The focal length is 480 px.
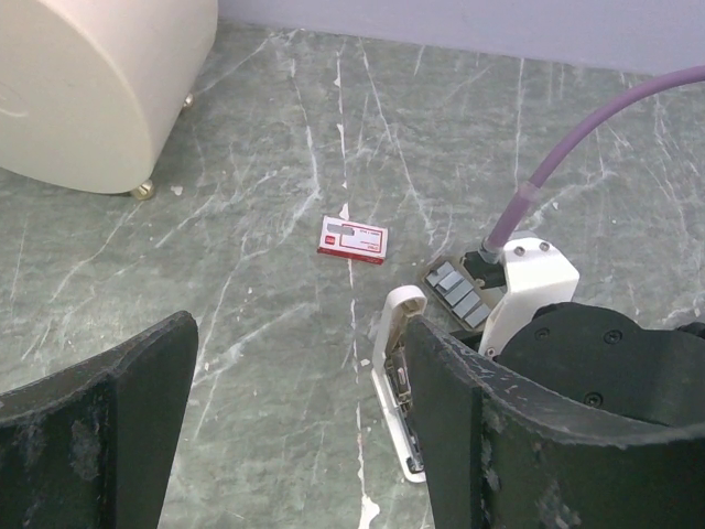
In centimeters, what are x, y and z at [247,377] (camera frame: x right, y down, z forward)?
(-9.4, 10.1, 41.8)

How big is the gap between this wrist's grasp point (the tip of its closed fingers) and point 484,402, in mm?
76

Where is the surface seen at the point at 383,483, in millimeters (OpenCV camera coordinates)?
(26, 186, 406)

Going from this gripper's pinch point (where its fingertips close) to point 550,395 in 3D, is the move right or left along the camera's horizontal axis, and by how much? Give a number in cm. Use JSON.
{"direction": "right", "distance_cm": 5.3}

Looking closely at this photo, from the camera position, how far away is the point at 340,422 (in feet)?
1.38

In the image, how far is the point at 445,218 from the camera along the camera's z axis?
54.4cm

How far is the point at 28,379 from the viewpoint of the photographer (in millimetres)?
376

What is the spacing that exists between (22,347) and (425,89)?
0.54m

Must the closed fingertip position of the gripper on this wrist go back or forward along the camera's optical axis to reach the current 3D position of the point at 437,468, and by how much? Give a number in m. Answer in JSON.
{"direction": "back", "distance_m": 0.036}

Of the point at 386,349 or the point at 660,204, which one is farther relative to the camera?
the point at 660,204

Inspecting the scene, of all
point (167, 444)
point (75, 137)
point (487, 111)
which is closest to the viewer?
point (167, 444)

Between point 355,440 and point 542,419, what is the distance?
1.208 ft

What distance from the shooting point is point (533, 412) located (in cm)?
7.7

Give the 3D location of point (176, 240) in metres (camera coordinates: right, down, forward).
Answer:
(-0.174, -0.023, 0.460)

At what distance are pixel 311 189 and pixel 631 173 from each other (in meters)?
0.43

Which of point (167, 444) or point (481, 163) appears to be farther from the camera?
point (481, 163)

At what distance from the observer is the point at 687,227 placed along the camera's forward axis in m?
0.62

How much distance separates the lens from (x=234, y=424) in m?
0.40

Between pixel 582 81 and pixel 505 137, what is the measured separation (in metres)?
0.19

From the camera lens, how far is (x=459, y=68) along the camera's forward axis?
0.66m

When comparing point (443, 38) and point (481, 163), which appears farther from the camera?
point (443, 38)

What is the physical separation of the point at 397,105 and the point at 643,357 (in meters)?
0.50

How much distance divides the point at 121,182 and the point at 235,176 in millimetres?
125

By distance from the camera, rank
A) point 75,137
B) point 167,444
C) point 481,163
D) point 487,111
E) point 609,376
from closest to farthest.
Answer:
point 167,444 < point 609,376 < point 75,137 < point 481,163 < point 487,111

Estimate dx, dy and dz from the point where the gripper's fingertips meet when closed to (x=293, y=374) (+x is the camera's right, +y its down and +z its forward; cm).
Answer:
(-3.7, 8.1, 28.0)

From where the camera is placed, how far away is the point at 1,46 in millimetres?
289

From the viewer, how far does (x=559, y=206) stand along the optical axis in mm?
591
